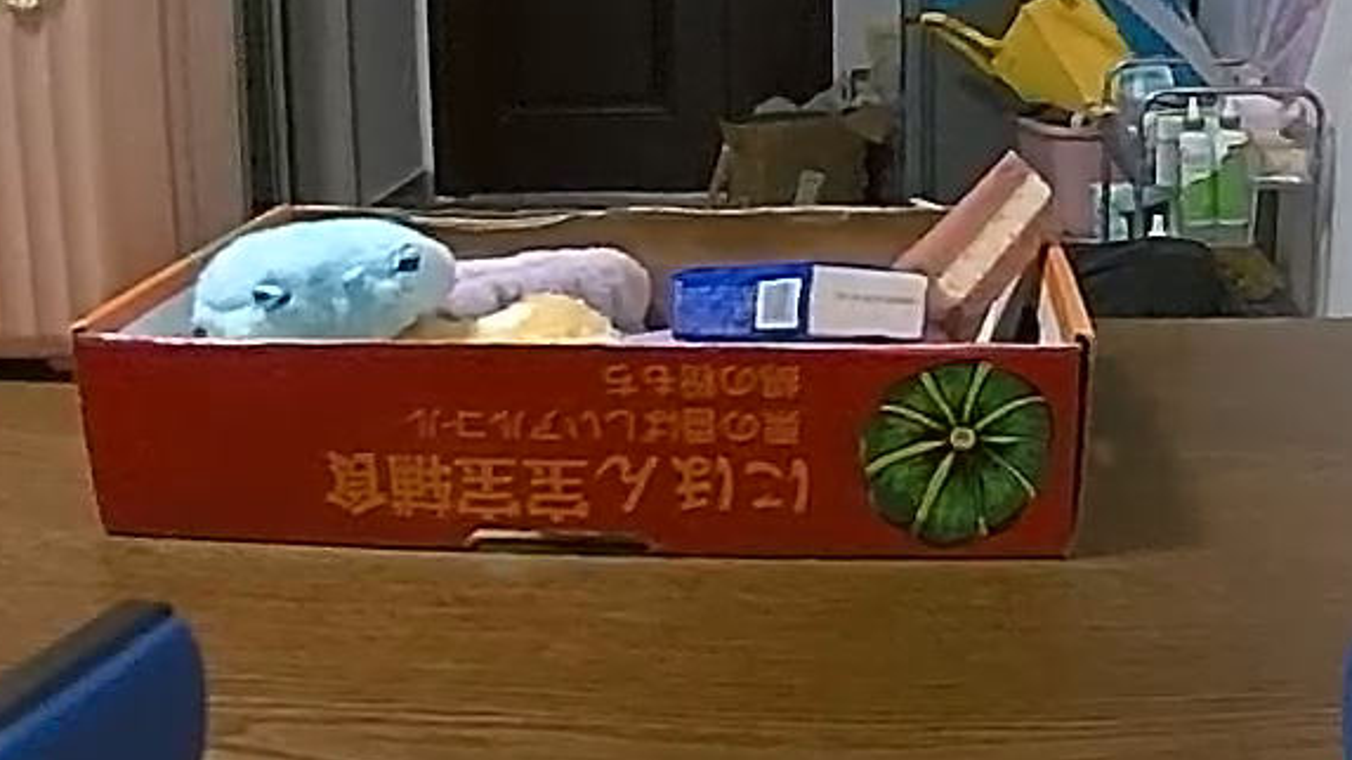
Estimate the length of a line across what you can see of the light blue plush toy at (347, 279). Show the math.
Physical size ≈ 8.9 cm
Edge pixels: (199, 279), (451, 279)
Size in pixels = 451 - 199 = 252 px
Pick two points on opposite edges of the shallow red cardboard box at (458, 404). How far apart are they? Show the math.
Physical size ≈ 32.3 cm
Edge pixels: (81, 406), (1086, 403)
Size in pixels = sqrt((1086 - 81)^2 + (406 - 403)^2) = 1005 px
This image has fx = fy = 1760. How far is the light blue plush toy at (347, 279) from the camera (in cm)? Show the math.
Distance = focal length * physical size / size in pixels = 1760 * 8.9 / 252 = 62.2 cm
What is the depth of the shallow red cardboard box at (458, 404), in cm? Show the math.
Distance = focal length * physical size / size in pixels = 1760 * 32.3 / 1005 = 56.6 cm
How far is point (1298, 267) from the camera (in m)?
2.27
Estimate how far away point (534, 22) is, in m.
5.10
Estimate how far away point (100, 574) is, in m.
0.52
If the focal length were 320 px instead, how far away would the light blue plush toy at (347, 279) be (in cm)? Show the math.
Distance = focal length * physical size / size in pixels = 320 * 8.9 / 252 = 11.3 cm
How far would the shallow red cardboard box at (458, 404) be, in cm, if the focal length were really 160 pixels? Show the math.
Distance = focal length * physical size / size in pixels = 160 * 32.3 / 1005 = 5.1 cm
